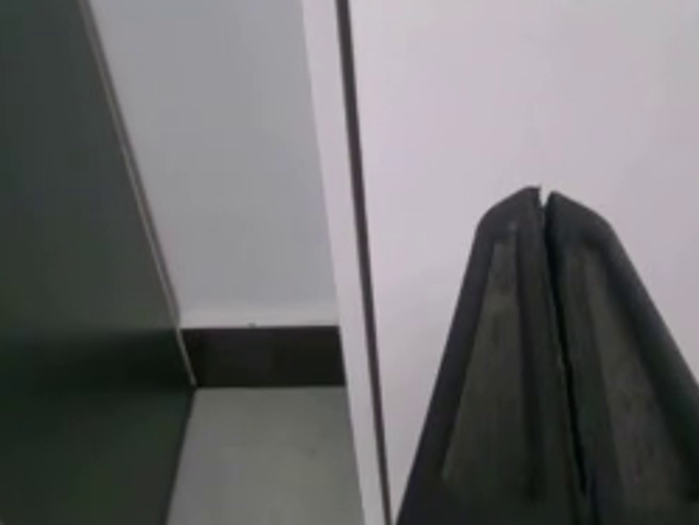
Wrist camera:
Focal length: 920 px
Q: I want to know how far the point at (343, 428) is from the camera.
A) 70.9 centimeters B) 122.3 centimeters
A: A) 70.9 centimeters
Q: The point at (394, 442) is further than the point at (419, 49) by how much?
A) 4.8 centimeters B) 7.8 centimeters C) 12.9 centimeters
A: C) 12.9 centimeters
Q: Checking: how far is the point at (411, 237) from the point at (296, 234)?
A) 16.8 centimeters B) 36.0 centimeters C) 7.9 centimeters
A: B) 36.0 centimeters
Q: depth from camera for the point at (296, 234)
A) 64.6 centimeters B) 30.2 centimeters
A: A) 64.6 centimeters
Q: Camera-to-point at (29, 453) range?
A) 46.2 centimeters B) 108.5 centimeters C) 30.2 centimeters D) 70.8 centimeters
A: A) 46.2 centimeters
